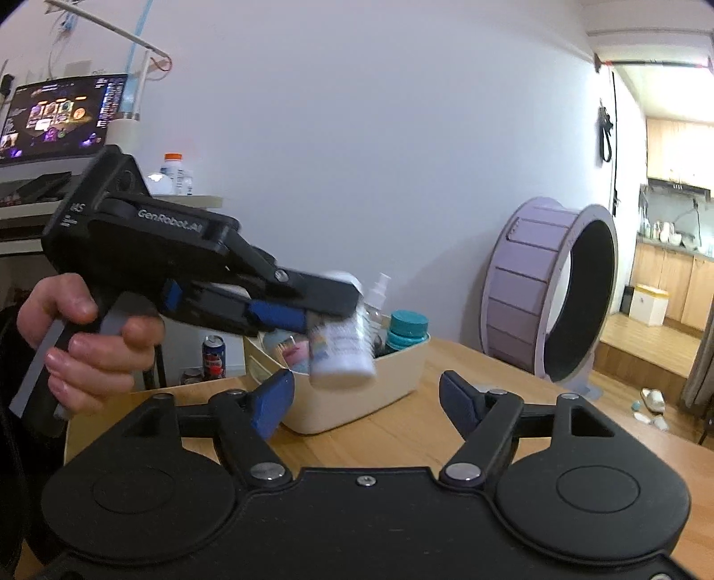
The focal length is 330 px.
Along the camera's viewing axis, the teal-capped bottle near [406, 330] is 14.5 inches out.
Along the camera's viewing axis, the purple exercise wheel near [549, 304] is 38.8 inches out.
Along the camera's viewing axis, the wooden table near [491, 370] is 18.6 inches out.
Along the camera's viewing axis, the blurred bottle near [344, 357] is 5.8 inches out.
